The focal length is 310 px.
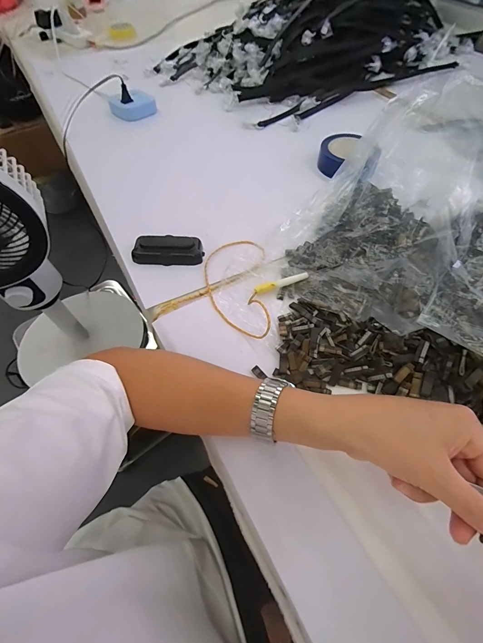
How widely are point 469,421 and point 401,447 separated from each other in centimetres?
6.1

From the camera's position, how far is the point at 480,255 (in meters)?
0.373

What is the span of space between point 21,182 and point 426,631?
61.9 cm

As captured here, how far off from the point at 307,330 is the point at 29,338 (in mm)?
664

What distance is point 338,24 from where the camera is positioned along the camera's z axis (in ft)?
2.676

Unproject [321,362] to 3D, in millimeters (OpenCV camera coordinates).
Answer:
(99, 50, 379)

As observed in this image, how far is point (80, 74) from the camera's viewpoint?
91.8 centimetres

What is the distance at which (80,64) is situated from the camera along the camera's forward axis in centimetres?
92.2

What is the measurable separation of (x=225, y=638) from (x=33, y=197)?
1.834 ft

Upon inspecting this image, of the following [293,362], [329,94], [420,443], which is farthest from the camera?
[329,94]

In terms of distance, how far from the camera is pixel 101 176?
806 millimetres

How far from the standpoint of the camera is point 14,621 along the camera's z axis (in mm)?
154

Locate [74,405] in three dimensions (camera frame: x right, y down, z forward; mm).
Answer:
(-139, 70, 254)

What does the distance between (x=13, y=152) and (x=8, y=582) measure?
62.11 inches

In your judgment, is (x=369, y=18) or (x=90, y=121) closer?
(x=90, y=121)

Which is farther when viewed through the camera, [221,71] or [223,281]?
[221,71]

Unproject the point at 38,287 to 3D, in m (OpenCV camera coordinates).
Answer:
(-0.331, -0.055, 0.498)

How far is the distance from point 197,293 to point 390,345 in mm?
267

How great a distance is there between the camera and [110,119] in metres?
0.735

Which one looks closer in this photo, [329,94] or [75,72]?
[329,94]

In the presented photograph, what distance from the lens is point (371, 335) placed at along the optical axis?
0.386m

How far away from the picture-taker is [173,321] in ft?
1.382

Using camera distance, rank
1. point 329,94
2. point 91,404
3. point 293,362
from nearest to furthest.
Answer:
point 91,404 < point 293,362 < point 329,94
